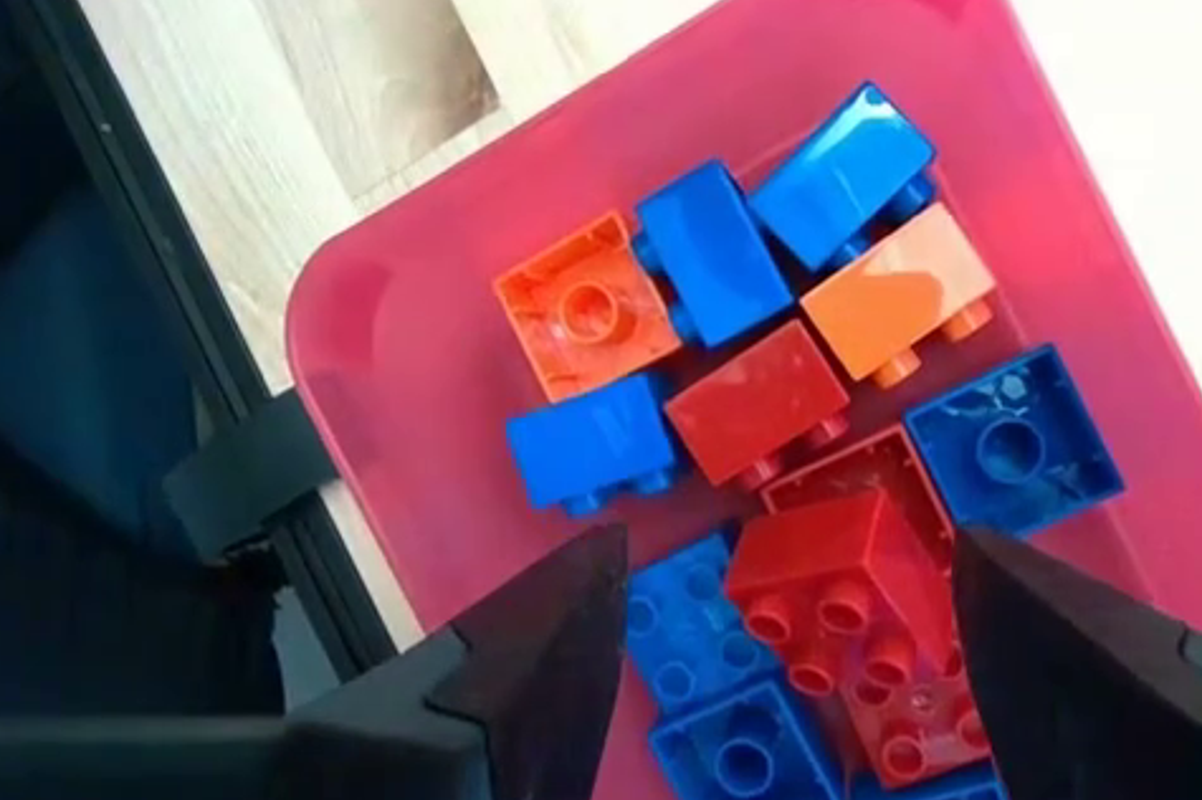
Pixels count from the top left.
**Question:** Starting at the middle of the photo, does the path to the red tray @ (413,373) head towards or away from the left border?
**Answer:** towards

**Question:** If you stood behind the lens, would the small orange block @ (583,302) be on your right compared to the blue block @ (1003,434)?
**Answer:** no

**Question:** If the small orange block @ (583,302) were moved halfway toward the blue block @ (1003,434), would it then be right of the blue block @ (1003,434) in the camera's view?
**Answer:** no

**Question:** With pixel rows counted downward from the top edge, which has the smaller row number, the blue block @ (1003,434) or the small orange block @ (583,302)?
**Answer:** the small orange block

